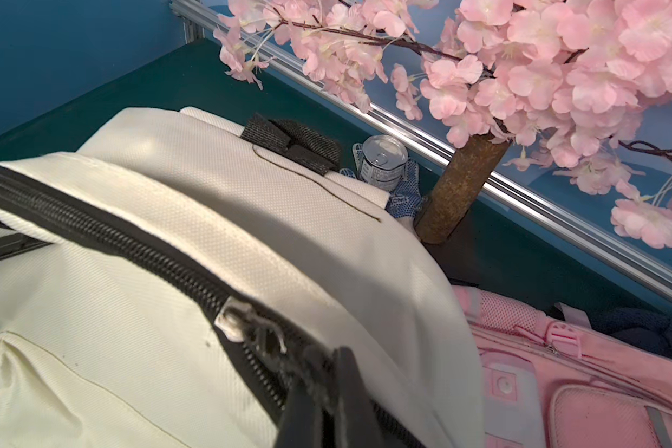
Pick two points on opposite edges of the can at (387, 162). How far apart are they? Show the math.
Actual span ≈ 7.3 cm
Edge pixels: (363, 155), (404, 168)
Span in the image = √((404 − 363)² + (168 − 155)²) = 43 px
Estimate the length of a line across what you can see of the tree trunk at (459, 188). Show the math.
Actual span ≈ 5.3 cm
Edge pixels: (441, 176), (475, 198)
Span in the image = √((475 − 441)² + (198 − 176)²) = 40 px
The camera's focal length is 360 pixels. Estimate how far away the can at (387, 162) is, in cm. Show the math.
Distance from the camera = focal length × actual span ÷ span in the image = 360 × 7.3 ÷ 43 = 61.1 cm
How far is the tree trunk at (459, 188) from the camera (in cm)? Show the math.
Distance from the camera = focal length × actual span ÷ span in the image = 360 × 5.3 ÷ 40 = 47.7 cm
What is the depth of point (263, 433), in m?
0.144
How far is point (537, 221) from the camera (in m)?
0.599
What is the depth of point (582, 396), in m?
0.388
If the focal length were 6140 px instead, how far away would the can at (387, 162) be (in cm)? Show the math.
Distance from the camera = focal length × actual span ÷ span in the image = 6140 × 7.3 ÷ 43 = 1042.4 cm
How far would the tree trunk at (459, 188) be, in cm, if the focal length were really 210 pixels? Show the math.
Distance from the camera = focal length × actual span ÷ span in the image = 210 × 5.3 ÷ 40 = 27.8 cm
